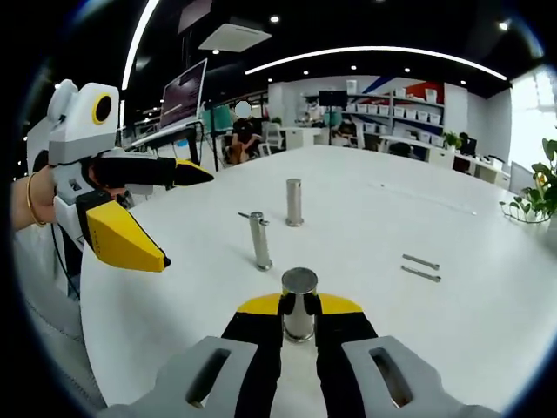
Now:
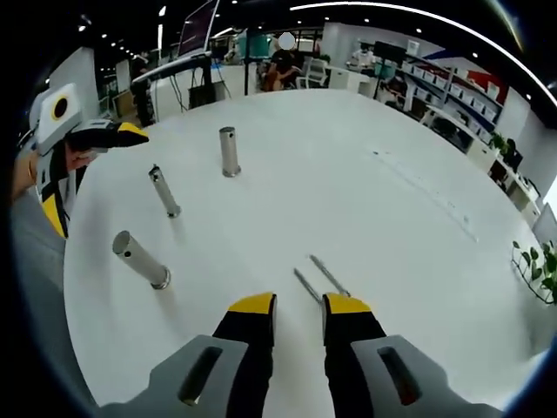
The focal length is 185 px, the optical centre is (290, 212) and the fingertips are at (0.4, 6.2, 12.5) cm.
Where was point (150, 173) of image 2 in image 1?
[251, 217]
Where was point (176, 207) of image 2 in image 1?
[267, 260]
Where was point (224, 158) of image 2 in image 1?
[289, 209]
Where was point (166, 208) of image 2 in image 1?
[258, 261]
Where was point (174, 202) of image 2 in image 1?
[266, 254]
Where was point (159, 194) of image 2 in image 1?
[254, 244]
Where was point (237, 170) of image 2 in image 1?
[300, 219]
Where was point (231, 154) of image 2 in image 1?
[297, 204]
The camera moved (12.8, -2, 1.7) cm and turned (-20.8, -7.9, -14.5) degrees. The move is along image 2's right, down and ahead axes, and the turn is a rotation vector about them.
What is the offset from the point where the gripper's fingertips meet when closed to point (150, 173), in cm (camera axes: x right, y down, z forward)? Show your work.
Match in image 1: (251, 217)
Lens distortion: too large to triangulate
Estimated depth ≈ 13.5 cm
Right of the camera ≈ -13.3 cm
Down from the camera ≈ -3.6 cm
Offset = (right, down, depth) - fingertips = (-13.3, -3.6, 13.5) - (0.4, 6.2, 12.5) = (-13.7, -9.8, 1.0) cm
Between the fingers? no
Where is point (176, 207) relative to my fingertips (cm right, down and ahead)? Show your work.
Match in image 1: (267, 260)
Lens distortion: too large to triangulate
Estimated depth ≈ 17.9 cm
Right of the camera ≈ -12.9 cm
Down from the camera ≈ -0.5 cm
Offset = (right, down, depth) - fingertips = (-12.9, -0.5, 17.9) - (0.4, 6.2, 12.5) = (-13.3, -6.7, 5.4) cm
Between the fingers? no
